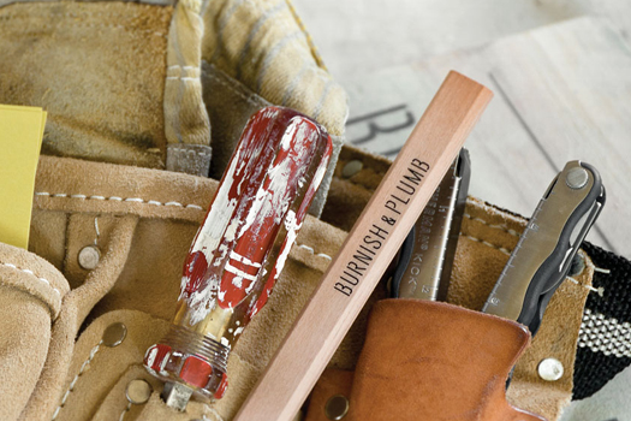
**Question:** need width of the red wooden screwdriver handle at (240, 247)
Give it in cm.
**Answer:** Looks like 2.9 centimetres.

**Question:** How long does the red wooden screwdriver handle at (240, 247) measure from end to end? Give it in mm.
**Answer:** It comes to about 92 millimetres.

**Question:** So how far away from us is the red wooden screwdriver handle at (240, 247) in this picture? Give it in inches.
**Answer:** The red wooden screwdriver handle at (240, 247) sits about 11.9 inches away.

